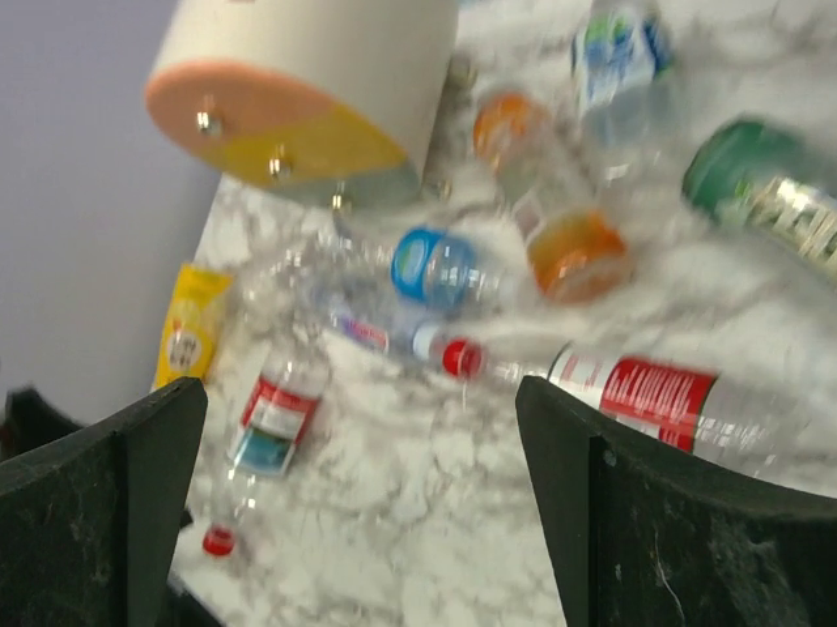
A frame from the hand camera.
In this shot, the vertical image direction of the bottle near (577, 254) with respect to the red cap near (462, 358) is up.
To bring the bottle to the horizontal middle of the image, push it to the left.
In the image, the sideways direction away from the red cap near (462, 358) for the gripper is left.
